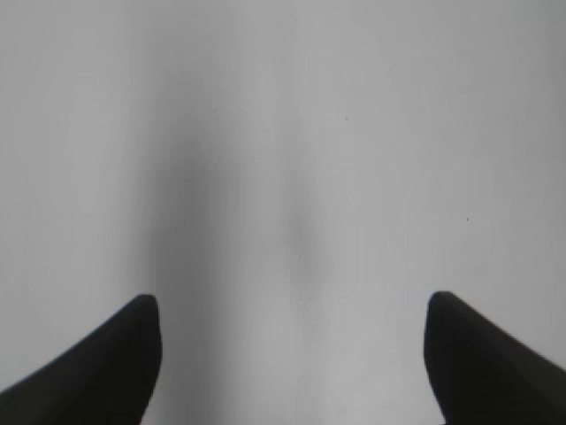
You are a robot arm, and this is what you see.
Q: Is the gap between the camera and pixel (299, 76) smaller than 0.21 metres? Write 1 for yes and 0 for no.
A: 0
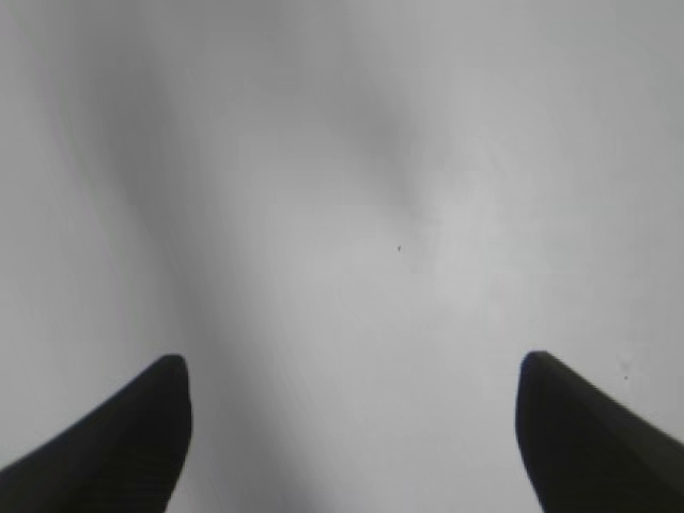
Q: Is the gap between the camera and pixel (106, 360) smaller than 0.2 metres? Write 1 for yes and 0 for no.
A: 0
